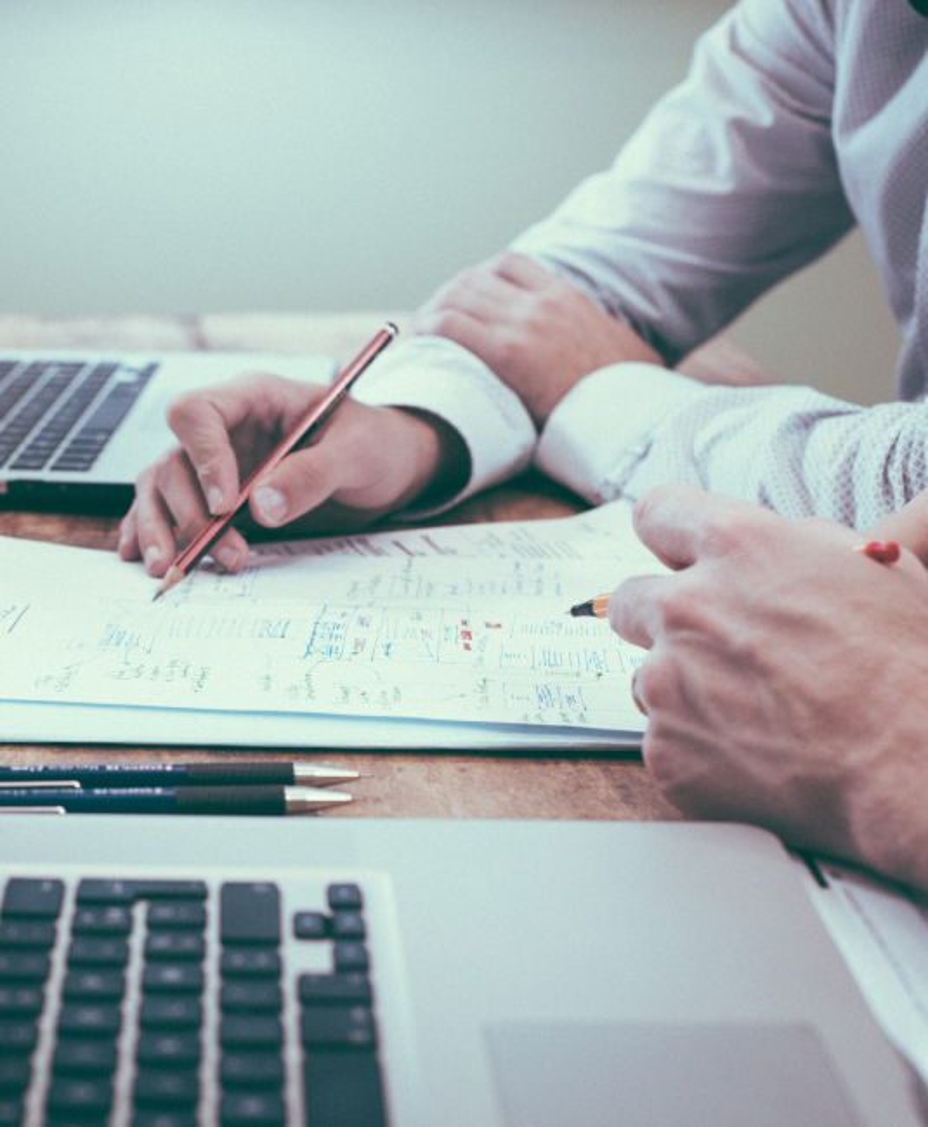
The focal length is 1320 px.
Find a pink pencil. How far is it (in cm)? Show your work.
Pixel: (276, 456)
Endpoints: (155, 595), (394, 325)
Size in the image = sqrt((394 - 155)**2 + (595 - 325)**2) = 361 px
Real size ~ 16.0 cm
Distance from the camera = focal length * real size / size in the image = 1320 * 16.0 / 361 = 58.5 cm
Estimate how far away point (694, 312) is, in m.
0.818
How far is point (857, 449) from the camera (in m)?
0.576
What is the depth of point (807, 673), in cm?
42.7
